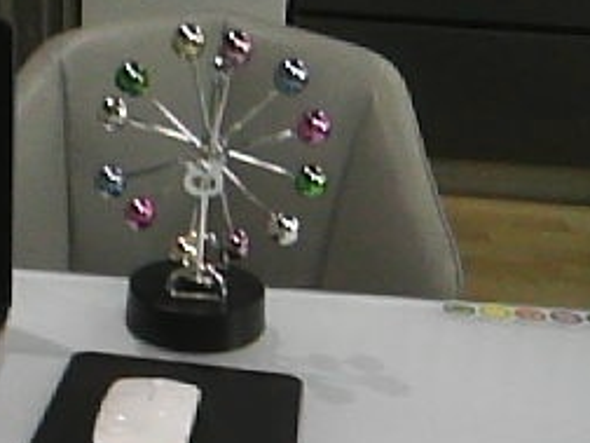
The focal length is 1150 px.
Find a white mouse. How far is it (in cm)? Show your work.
Location: (146, 418)
Endpoints: (99, 413), (188, 435)
Size in the image = sqrt((188 - 99)**2 + (435 - 413)**2) = 92 px
True size ~ 5.7 cm
Depth = focal length * true size / size in the image = 1150 * 5.7 / 92 = 71.2 cm
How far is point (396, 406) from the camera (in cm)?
78.3
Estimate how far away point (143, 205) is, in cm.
86.0
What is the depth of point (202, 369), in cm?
81.3
